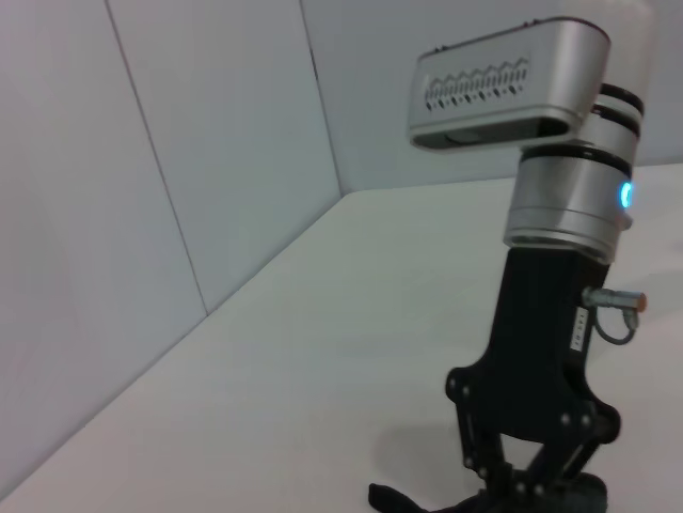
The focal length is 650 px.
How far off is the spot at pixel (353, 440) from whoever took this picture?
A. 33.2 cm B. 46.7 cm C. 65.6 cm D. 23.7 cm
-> B. 46.7 cm
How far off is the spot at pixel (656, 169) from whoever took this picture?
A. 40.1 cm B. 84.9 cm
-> B. 84.9 cm
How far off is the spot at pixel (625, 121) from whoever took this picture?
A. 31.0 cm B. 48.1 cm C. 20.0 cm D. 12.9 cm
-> A. 31.0 cm
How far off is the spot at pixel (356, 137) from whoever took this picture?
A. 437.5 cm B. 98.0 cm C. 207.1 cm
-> B. 98.0 cm
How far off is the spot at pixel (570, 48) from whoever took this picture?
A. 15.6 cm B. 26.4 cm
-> B. 26.4 cm
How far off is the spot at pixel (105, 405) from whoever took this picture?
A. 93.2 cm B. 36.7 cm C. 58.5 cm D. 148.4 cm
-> C. 58.5 cm
